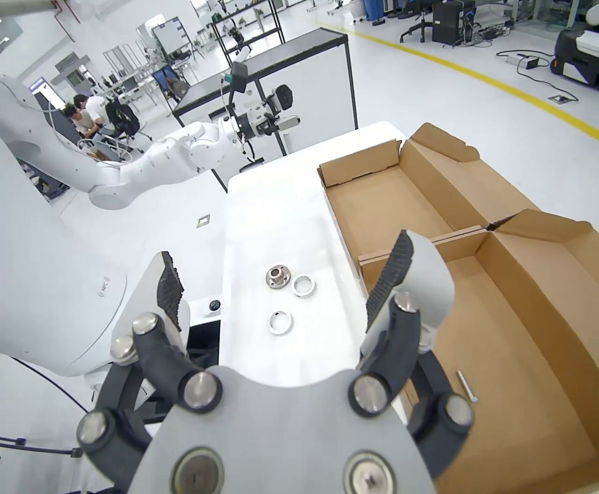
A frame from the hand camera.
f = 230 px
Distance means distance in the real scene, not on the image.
The straight-line distance between the spot at pixel (x=267, y=90) and the spot at pixel (x=157, y=204) is 2.0 m.
When the spot at pixel (x=505, y=156) and the spot at pixel (x=157, y=204) are compared by camera distance, the farther is the spot at pixel (x=157, y=204).
The spot at pixel (x=495, y=56) lies at roughly 2.0 m from the camera.
The camera's distance to the spot at pixel (x=171, y=29) comes out to 4.4 m.
A straight line from the spot at pixel (x=192, y=249) to the spot at pixel (x=52, y=54) would be 6.6 m long.
From the lens, the spot at pixel (x=192, y=249) is about 1.7 m away.
Of the spot at pixel (x=52, y=54) and the spot at pixel (x=267, y=90), the more remote from the camera is the spot at pixel (x=52, y=54).
